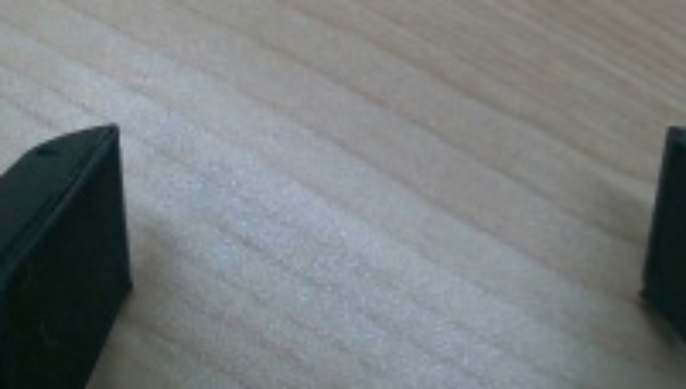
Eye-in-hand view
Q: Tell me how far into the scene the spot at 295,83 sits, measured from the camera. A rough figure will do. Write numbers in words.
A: Twelve centimetres.
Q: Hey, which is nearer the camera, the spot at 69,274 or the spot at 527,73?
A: The spot at 69,274.
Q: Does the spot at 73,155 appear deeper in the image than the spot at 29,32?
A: No.
